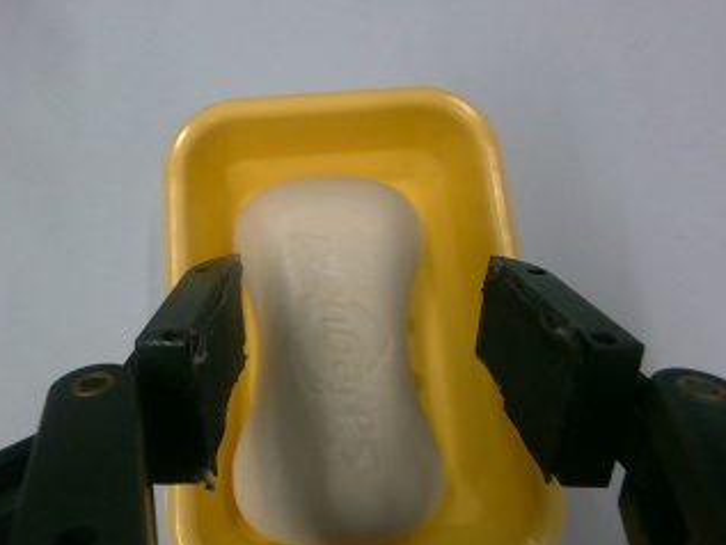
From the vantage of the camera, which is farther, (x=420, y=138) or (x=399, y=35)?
(x=399, y=35)

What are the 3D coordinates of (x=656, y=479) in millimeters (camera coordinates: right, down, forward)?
(37, 27, 68)

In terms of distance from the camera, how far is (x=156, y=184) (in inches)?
6.56

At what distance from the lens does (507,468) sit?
131 millimetres

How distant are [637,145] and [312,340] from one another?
0.481ft

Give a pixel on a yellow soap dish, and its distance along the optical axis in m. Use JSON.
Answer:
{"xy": [333, 106], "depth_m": 0.141}

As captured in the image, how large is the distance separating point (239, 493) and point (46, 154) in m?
0.13

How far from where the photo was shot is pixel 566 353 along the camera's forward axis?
7.6 cm

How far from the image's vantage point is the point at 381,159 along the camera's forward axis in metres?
0.16

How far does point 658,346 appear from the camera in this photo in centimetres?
17.2

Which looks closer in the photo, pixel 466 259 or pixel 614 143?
pixel 466 259

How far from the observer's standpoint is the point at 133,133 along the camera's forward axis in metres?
0.17

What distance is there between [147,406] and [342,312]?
0.184 ft

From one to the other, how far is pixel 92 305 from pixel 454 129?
126 mm

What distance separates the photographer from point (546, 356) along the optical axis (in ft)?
0.27

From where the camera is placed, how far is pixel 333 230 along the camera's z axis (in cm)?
12.3

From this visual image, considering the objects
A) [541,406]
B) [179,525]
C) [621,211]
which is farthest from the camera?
[621,211]

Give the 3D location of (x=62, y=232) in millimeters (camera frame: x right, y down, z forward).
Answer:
(-102, -14, 159)
